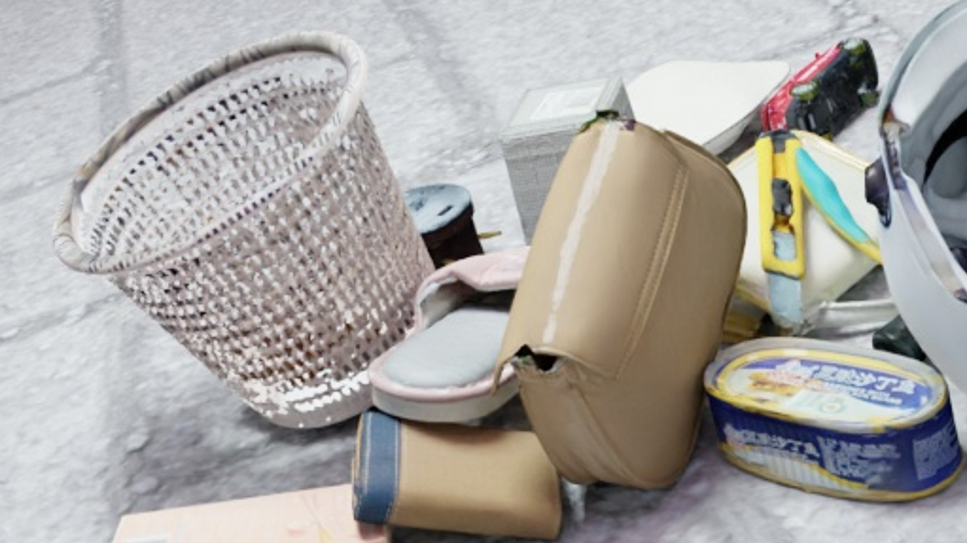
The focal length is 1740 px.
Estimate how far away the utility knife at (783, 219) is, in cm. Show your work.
Edges: (778, 132), (784, 330)
Actual size parallel to the image plane ≈ 12.2 cm
Size in pixels = √((784 - 778)² + (330 - 132)²) = 198 px
Distance = focal length · actual size / size in pixels = 1740 · 12.2 / 198 = 107.2 cm
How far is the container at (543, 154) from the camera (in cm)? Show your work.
Edges: (621, 80), (514, 206)
Actual size parallel to the image plane ≈ 11.7 cm
Size in pixels = √((621 - 514)² + (206 - 80)²) = 165 px
Distance = focal length · actual size / size in pixels = 1740 · 11.7 / 165 = 123.4 cm
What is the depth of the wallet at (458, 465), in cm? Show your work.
Edges: (352, 469), (563, 496)
Actual size parallel to the image plane ≈ 11.9 cm
Size in pixels = √((563 - 352)² + (496 - 469)²) = 213 px
Distance = focal length · actual size / size in pixels = 1740 · 11.9 / 213 = 97.2 cm
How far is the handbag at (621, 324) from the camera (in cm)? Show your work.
Edges: (664, 131), (576, 482)
Actual size parallel to the image plane ≈ 20.5 cm
Size in pixels = √((664 - 576)² + (482 - 131)²) = 362 px
Distance = focal length · actual size / size in pixels = 1740 · 20.5 / 362 = 98.5 cm
